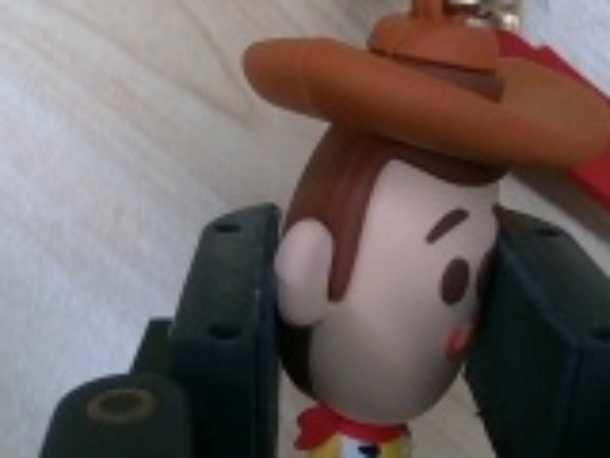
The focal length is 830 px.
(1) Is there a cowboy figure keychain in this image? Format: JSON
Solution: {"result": true}
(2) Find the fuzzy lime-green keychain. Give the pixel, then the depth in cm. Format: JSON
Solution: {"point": null, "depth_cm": null}
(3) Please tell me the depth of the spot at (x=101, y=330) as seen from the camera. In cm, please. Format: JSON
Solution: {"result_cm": 14.8}
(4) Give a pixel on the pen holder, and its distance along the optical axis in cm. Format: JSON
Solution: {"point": null, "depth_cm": null}
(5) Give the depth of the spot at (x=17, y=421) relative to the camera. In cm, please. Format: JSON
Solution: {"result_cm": 14.9}
